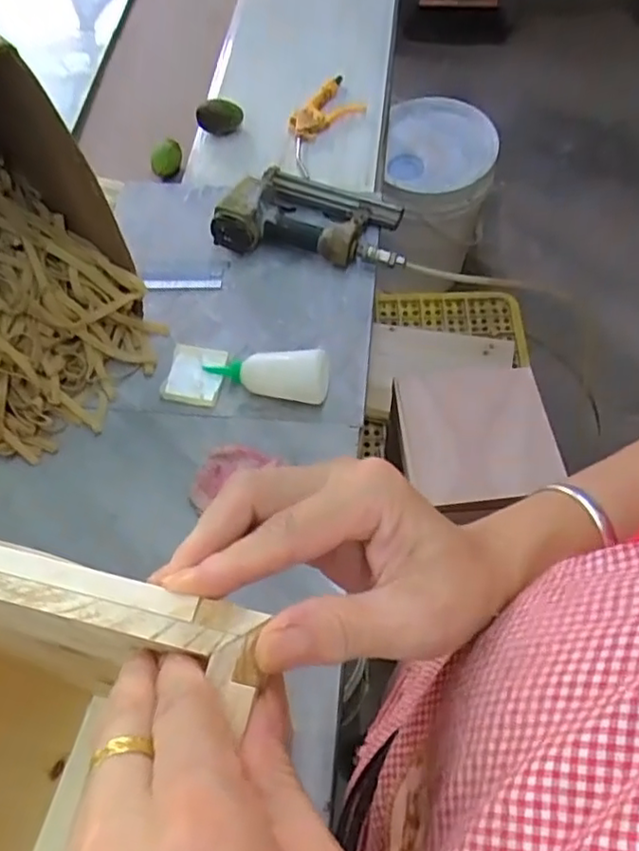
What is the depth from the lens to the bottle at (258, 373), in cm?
77.4
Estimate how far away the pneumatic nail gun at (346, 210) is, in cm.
88.9
